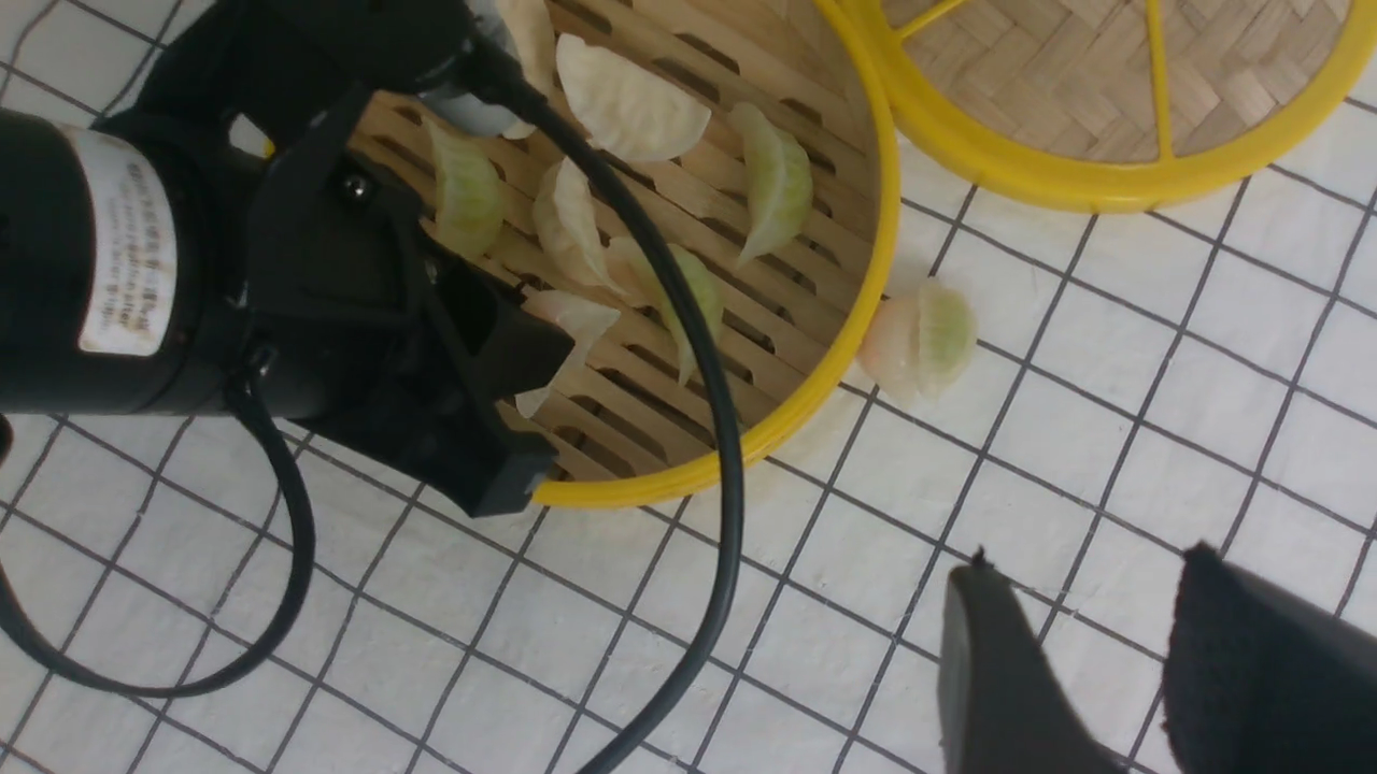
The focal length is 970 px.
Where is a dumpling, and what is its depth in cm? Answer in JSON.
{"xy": [920, 339], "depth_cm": 37.3}
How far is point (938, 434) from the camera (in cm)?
38.2
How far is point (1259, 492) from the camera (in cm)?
37.3
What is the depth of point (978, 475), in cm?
37.9
